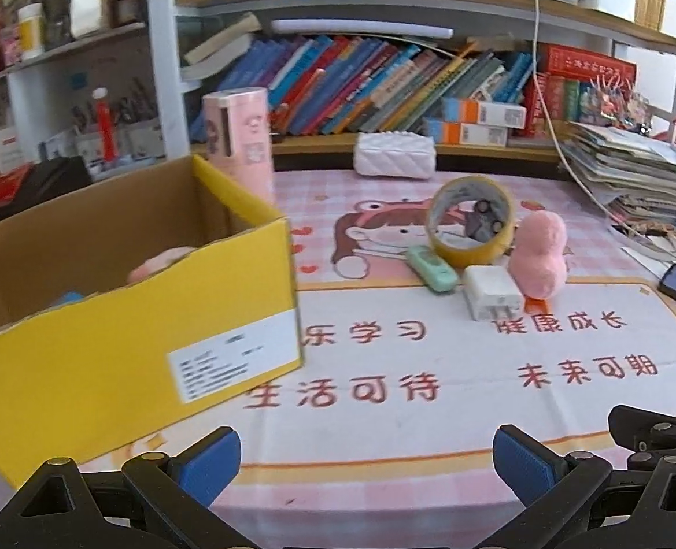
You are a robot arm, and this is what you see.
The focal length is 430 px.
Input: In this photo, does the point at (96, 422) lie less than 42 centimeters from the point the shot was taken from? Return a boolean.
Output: true
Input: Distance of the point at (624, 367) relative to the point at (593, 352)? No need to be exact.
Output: 3 centimeters
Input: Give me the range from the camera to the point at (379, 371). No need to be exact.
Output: 31 centimeters
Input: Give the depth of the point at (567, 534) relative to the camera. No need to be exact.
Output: 6 centimeters
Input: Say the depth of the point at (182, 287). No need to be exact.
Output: 23 centimeters
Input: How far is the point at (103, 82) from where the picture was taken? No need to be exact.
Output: 90 centimeters
